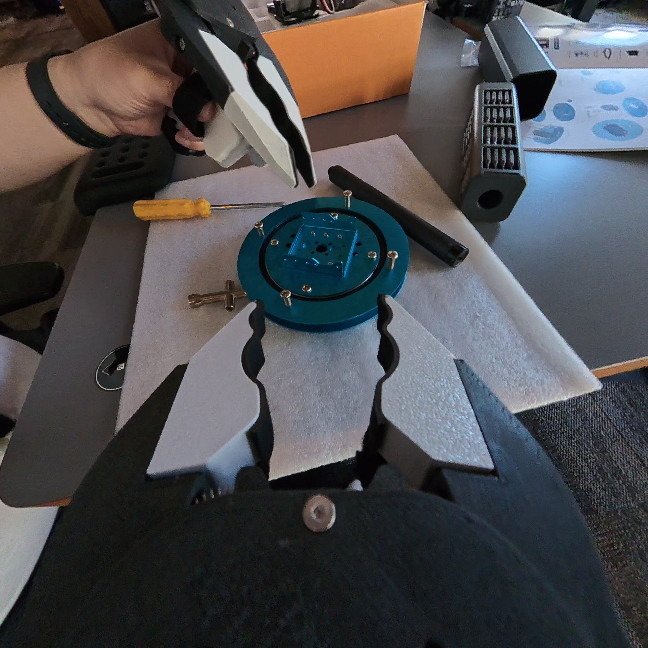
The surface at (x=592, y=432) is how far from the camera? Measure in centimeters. Depth: 75.9 cm.
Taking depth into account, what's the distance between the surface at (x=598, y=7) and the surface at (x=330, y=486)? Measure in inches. I get 102.1 in.
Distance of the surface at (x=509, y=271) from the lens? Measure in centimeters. About 20.6 cm.
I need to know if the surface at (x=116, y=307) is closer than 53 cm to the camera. Yes
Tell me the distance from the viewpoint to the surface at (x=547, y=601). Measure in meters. About 0.040 m.
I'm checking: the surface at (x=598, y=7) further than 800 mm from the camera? Yes
